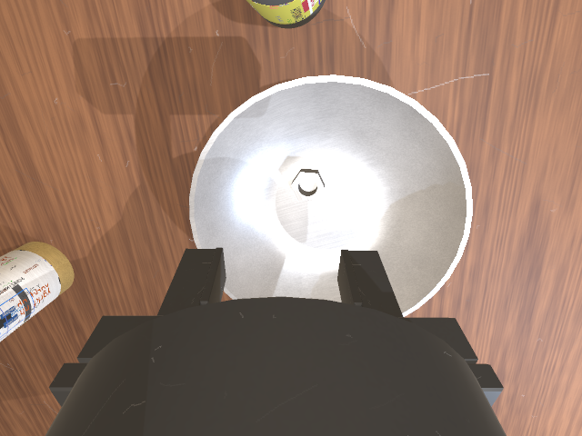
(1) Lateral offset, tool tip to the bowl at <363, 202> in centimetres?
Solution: right by 5.4
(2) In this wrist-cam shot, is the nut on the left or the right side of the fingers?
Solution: right
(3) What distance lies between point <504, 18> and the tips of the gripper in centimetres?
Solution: 18.5
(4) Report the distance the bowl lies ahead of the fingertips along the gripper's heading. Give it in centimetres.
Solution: 10.5
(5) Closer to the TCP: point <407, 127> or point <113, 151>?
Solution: point <407, 127>
